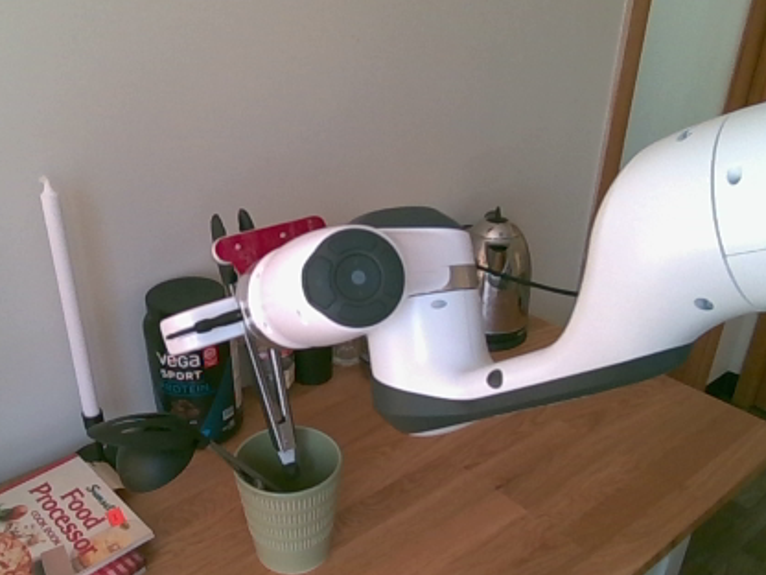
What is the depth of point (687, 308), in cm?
42.9
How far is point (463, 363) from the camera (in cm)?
56.0
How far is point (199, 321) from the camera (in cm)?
62.6
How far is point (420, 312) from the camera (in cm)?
56.0
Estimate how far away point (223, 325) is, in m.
0.633
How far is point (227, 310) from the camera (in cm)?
65.0
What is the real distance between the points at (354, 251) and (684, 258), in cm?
20.4
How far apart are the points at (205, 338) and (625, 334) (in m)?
0.347
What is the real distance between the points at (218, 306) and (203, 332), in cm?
3.2
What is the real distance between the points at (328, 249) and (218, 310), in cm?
17.7
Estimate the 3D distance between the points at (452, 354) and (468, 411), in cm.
4.5
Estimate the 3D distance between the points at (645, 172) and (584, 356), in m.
0.123
